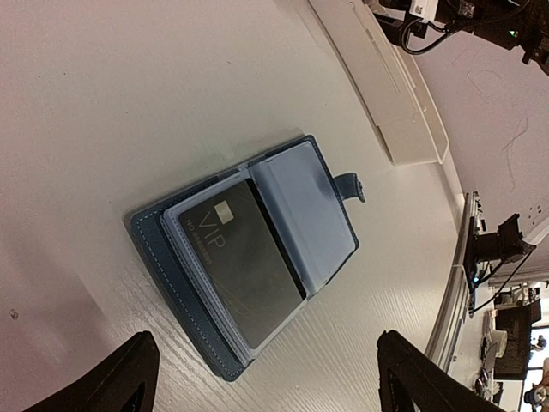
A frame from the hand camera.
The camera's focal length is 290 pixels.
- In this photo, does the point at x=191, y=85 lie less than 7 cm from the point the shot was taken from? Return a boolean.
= false
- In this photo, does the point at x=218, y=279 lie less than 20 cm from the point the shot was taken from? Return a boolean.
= true
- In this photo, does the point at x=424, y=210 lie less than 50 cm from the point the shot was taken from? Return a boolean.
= true
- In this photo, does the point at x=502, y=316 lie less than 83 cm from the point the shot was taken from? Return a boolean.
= false
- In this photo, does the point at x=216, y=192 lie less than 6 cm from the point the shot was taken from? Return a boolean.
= false
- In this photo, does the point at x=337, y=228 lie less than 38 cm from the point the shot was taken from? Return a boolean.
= true
